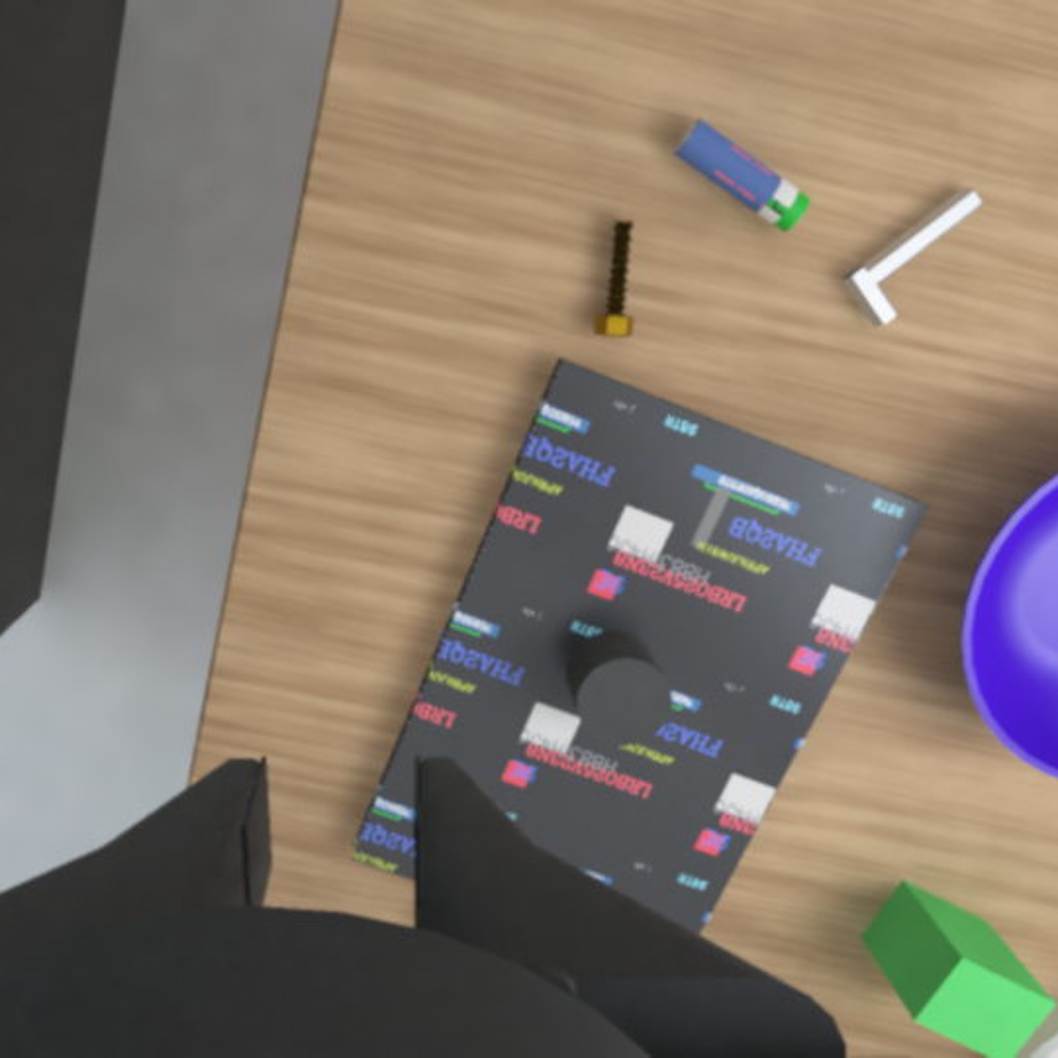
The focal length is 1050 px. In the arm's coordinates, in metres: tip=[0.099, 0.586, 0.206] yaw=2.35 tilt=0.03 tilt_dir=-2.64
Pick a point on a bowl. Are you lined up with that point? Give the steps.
Bowl: at (1055, 625)
Going straight down, the gripper lands at: (392, 414)
Offset right in the picture ≈ 0.267 m
Offset up in the picture ≈ -0.087 m
Picture right, in the arm's axes = (cos(yaw), sin(yaw)) = (cos(2.35), sin(2.35)) = (-0.703, 0.711)
Picture up, in the arm's axes = (-sin(yaw), cos(yaw)) = (-0.711, -0.703)
Move = offset right × picture right + offset up × picture up = 0.267 × (-0.703, 0.711) + (-0.087) × (-0.711, -0.703) = (-0.126, 0.251) m
New position = tip + move = (0.099, 0.586) + (-0.126, 0.251) = (-0.027, 0.837) m
Distance to move = √((-0.126)² + 0.251²) = 0.281 m
Lined up (within 0.02 m)? 0.281 ≥ 0.02, so no
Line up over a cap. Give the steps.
Cap: at (618, 688)
Going straight down, the gripper lands at: (392, 414)
Offset right in the picture ≈ 0.084 m
Offset up in the picture ≈ -0.097 m
Picture right, in the arm's axes = (cos(yaw), sin(yaw)) = (cos(2.35), sin(2.35)) = (-0.703, 0.711)
Picture up, in the arm's axes = (-sin(yaw), cos(yaw)) = (-0.711, -0.703)
Move = offset right × picture right + offset up × picture up = 0.084 × (-0.703, 0.711) + (-0.097) × (-0.711, -0.703) = (0.010, 0.128) m
New position = tip + move = (0.099, 0.586) + (0.010, 0.128) = (0.109, 0.714) m
Distance to move = √(0.010² + 0.128²) = 0.128 m
Lined up before the move (within 0.02 m)? 0.128 ≥ 0.02, so no
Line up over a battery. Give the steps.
Battery: at (741, 175)
Going straight down, the gripper lands at: (392, 414)
Offset right in the picture ≈ 0.124 m
Offset up in the picture ≈ 0.087 m
Picture right, in the arm's axes = (cos(yaw), sin(yaw)) = (cos(2.35), sin(2.35)) = (-0.703, 0.711)
Picture up, in the arm's axes = (-sin(yaw), cos(yaw)) = (-0.711, -0.703)
Move = offset right × picture right + offset up × picture up = 0.124 × (-0.703, 0.711) + 0.087 × (-0.711, -0.703) = (-0.149, 0.027) m
New position = tip + move = (0.099, 0.586) + (-0.149, 0.027) = (-0.050, 0.613) m
Distance to move = √((-0.149)² + 0.027²) = 0.151 m
Lined up before the move (within 0.02 m)? 0.151 ≥ 0.02, so no
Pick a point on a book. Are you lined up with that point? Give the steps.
Book: at (669, 571)
Going straight down, the gripper lands at: (392, 414)
Offset right in the picture ≈ 0.108 m
Offset up in the picture ≈ -0.060 m
Picture right, in the arm's axes = (cos(yaw), sin(yaw)) = (cos(2.35), sin(2.35)) = (-0.703, 0.711)
Picture up, in the arm's axes = (-sin(yaw), cos(yaw)) = (-0.711, -0.703)
Move = offset right × picture right + offset up × picture up = 0.108 × (-0.703, 0.711) + (-0.060) × (-0.711, -0.703) = (-0.033, 0.119) m
New position = tip + move = (0.099, 0.586) + (-0.033, 0.119) = (0.066, 0.705) m
Distance to move = √((-0.033)² + 0.119²) = 0.123 m
Lined up (within 0.02 m)? 0.123 ≥ 0.02, so no
